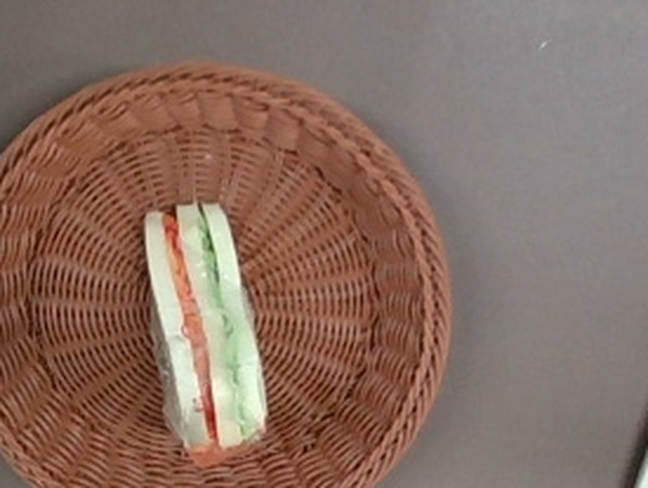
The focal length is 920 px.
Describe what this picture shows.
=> A wrapped sandwich with red and green fillings lies in a round brown woven basket on a plain grey surface.
Report the depth value at the basket at 20,321. I need it in centimeters. No need to be exact. Return JSON.
=> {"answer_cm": 55}
how far away is the surface at 385,177 from the camera in this shot
I need it in centimeters. No need to be exact. Return JSON.
=> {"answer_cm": 52}
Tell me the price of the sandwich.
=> I can't tell the sandwich's price from the photo.
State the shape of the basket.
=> Round
Has the sandwich at 206,326 got more than 99 centimetres of space between it and the camera? Return JSON.
=> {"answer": false}
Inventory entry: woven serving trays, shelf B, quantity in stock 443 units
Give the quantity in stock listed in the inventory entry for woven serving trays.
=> 443 units
